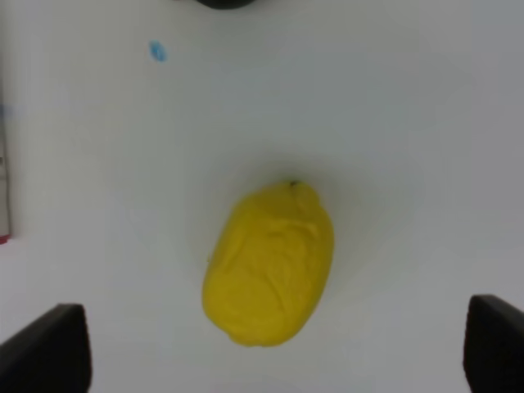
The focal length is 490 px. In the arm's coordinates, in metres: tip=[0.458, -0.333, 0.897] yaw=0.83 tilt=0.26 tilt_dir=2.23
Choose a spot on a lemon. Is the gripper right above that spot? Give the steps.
Lemon: pixel (269, 262)
Spot straight below the gripper: (260, 230)
Error right in the image ≈ 0.004 m
Error up in the image ≈ -0.015 m
Image right, in the arm's axes = (cos(yaw), sin(yaw)) = (cos(0.83), sin(0.83)) = (0.675, 0.738)
Image up, in the arm's axes = (-sin(yaw), cos(yaw)) = (-0.738, 0.675)
Move = error right × image right + error up × image up = 0.004 × (0.675, 0.738) + (-0.015) × (-0.738, 0.675) = (0.014, -0.007) m
Goal = tip + move = (0.458, -0.333) + (0.014, -0.007) = (0.472, -0.340) m
Length of the move = √(0.014² + (-0.007)²) = 0.016 m
Lined up (within 0.02 m)? 0.016 < 0.02, so yes
